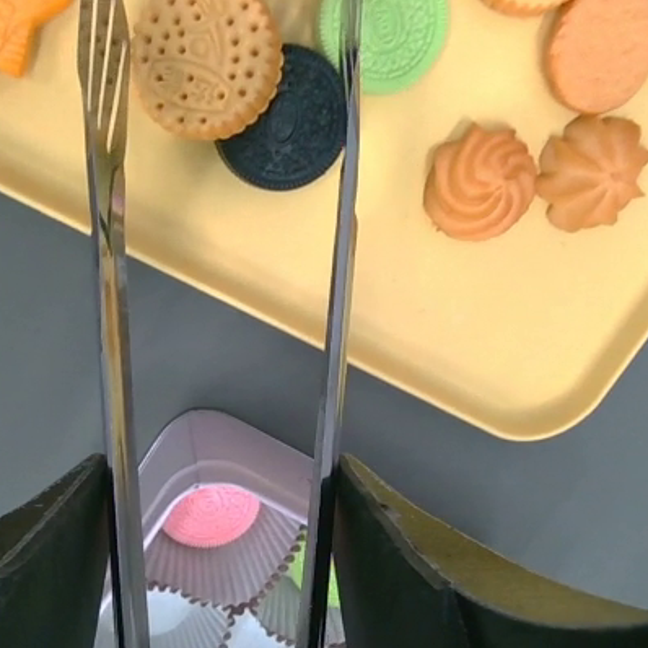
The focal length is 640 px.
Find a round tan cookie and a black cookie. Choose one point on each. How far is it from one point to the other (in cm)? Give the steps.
Round tan cookie: pixel (205, 48), depth: about 19.4 cm
Black cookie: pixel (295, 139), depth: about 21.2 cm
Gap across the image: about 3.6 cm
Depth gap = 21.2 - 19.4 = 1.8 cm
Straight-line distance = sqrt(gap across the image^2 + depth gap^2) = sqrt(3.6^2 + 1.8^2) = 4.0 cm
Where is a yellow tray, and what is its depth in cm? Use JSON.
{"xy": [513, 329], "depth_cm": 26.4}
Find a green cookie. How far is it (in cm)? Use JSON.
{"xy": [404, 15], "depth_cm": 20.7}
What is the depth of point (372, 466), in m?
0.28
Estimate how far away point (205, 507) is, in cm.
26.3
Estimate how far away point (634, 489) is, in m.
0.30
